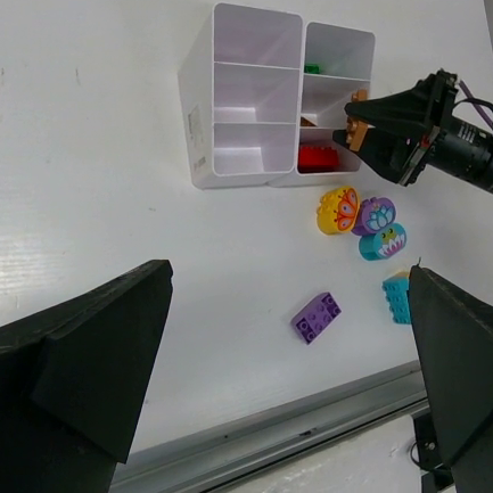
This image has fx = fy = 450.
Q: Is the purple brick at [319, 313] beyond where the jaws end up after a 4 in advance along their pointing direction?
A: yes
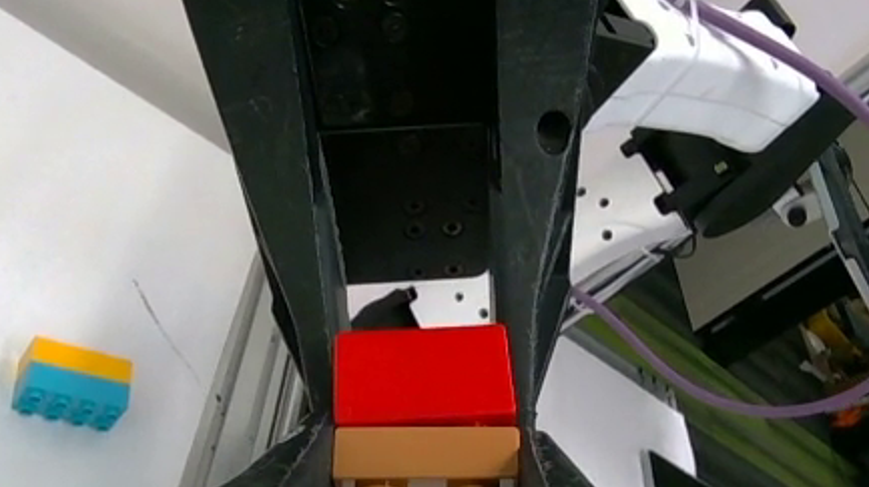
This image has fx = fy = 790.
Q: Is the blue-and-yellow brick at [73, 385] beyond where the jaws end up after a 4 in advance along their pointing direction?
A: yes
